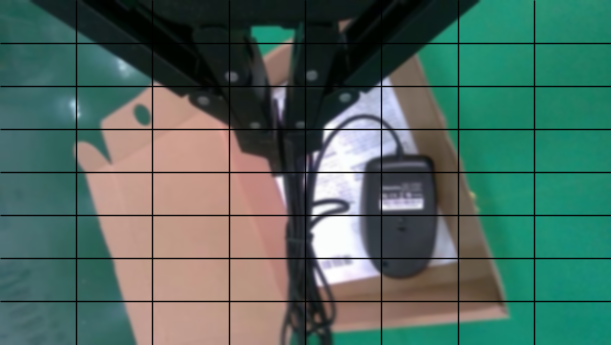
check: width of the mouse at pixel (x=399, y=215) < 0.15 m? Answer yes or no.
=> yes
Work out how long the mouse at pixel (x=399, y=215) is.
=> 0.107 m
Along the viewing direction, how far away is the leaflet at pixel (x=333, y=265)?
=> 0.326 m
